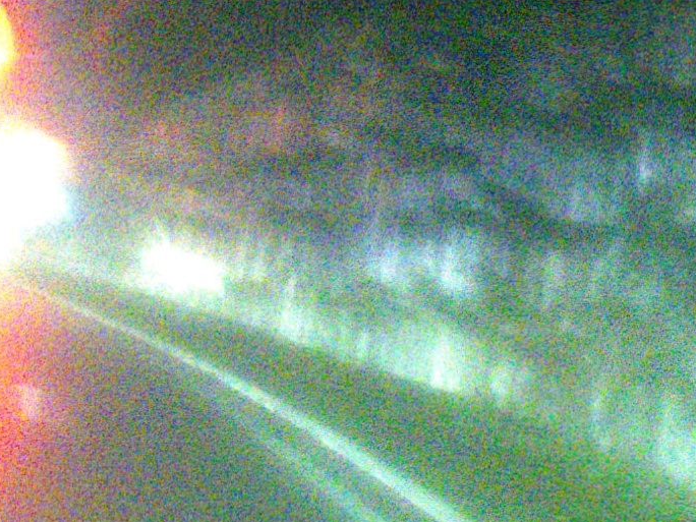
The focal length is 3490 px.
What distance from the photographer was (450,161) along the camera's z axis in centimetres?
2722

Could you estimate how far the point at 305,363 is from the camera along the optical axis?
96.0 feet

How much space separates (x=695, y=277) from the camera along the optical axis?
17.5 m

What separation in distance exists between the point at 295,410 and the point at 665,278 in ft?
22.7

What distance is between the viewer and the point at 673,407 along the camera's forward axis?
17.1 m

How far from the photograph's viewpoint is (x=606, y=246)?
823 inches

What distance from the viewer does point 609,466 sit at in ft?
59.4

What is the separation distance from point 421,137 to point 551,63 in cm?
548

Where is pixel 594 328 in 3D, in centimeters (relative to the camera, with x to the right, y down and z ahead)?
(150, 40, 2137)

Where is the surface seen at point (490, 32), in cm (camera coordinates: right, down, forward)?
(107, -171, 2633)

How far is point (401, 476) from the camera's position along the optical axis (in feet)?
63.2

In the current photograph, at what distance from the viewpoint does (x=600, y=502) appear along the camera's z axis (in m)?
16.4

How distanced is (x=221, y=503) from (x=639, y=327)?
2.70 meters

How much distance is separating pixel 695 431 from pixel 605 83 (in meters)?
4.87

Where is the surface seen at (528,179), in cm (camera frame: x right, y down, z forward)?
(123, -55, 2387)

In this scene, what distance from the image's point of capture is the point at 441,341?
1034 inches

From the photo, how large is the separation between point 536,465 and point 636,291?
1661mm
